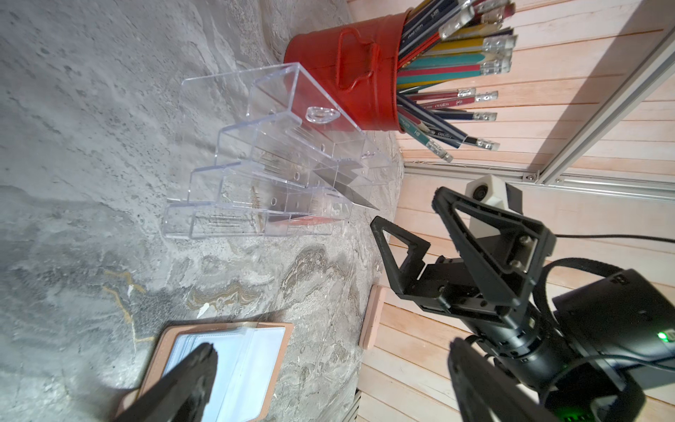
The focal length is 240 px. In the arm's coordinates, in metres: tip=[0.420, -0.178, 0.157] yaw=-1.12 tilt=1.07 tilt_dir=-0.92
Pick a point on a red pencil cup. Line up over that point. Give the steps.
Red pencil cup: pixel (348, 56)
Where the gripper would land: (144, 268)
Offset right in the image ≈ 0.141 m
Offset up in the image ≈ 0.142 m
Image right, in the arm's axes = (cos(yaw), sin(yaw)) = (cos(-1.12), sin(-1.12)) = (0.436, -0.900)
Image up, in the arm's axes = (-sin(yaw), cos(yaw)) = (0.900, 0.436)
Move = offset right × image right + offset up × image up = 0.141 × (0.436, -0.900) + 0.142 × (0.900, 0.436) = (0.189, -0.065) m
Goal = tip + move = (0.420, -0.178) + (0.189, -0.065) = (0.609, -0.243) m
Length of the move = √(0.189² + (-0.065)²) = 0.200 m
Lined up already (within 0.02 m)? 0.200 ≥ 0.02, so no
